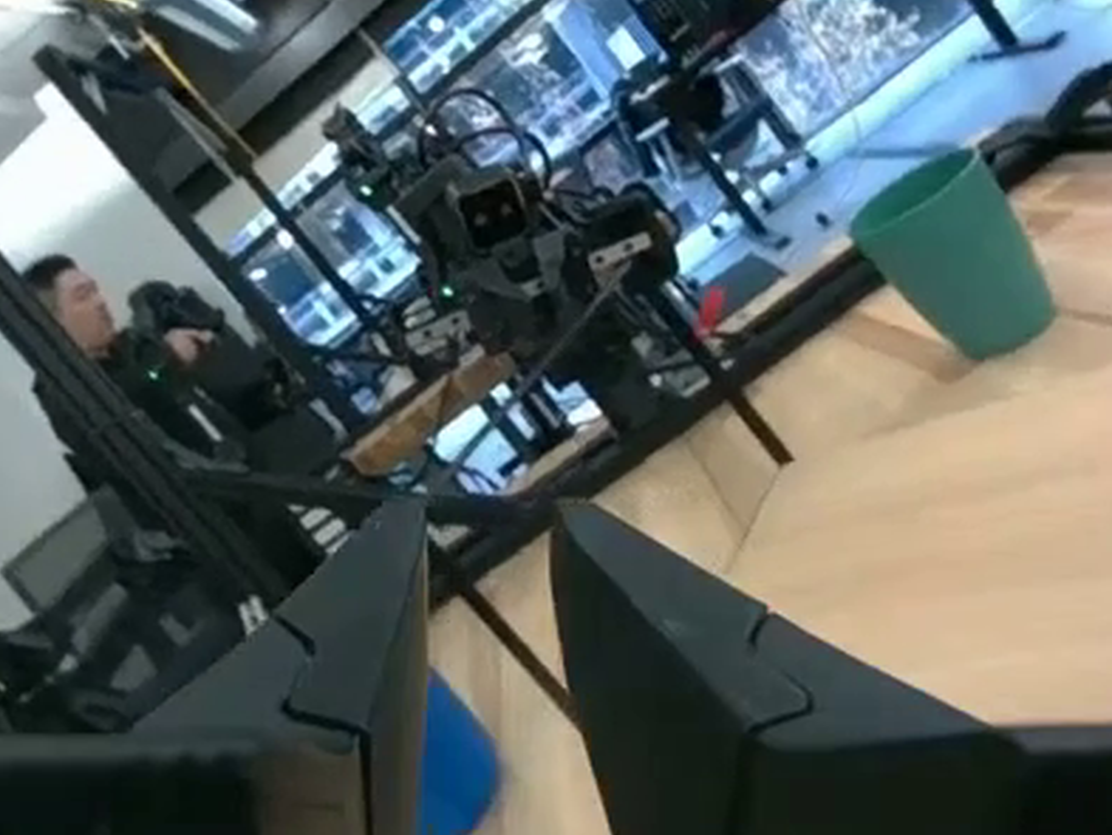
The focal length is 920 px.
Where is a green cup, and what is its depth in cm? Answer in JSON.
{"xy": [932, 230], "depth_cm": 48.9}
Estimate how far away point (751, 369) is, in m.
0.741
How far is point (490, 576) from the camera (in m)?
0.779
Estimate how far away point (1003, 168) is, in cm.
69.5
